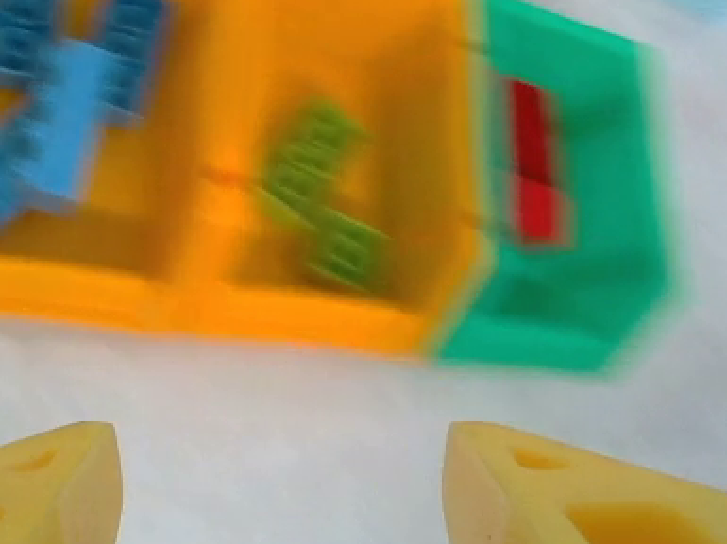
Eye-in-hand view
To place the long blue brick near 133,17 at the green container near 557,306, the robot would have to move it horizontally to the right in the image.
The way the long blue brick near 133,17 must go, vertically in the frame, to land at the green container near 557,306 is down.
